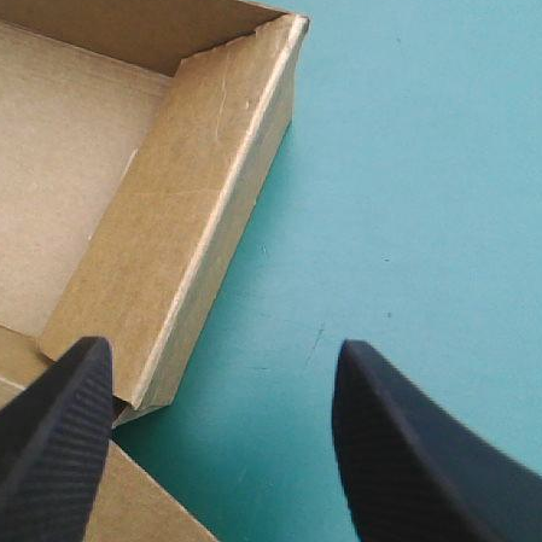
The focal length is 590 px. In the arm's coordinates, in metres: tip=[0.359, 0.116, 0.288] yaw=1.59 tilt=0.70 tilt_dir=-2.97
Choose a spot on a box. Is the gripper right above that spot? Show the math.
Box: pixel (57, 132)
Going straight down, the gripper lands at: (261, 411)
Gap right in the image ~ -0.124 m
Gap up in the image ~ 0.159 m
Image right, in the arm's axes = (cos(yaw), sin(yaw)) = (cos(1.59), sin(1.59)) = (-0.019, 1.000)
Image up, in the arm's axes = (-sin(yaw), cos(yaw)) = (-1.000, -0.019)
Move = gap right * image right + gap up * image up = -0.124 * (-0.019, 1.000) + 0.159 * (-1.000, -0.019) = (-0.157, -0.127) m
New position = tip + move = (0.359, 0.116) + (-0.157, -0.127) = (0.202, -0.011) m
Length of the move = sqrt((-0.157)**2 + (-0.127)**2) = 0.202 m
Lined up (within 0.02 m)? 0.202 >= 0.02, so no
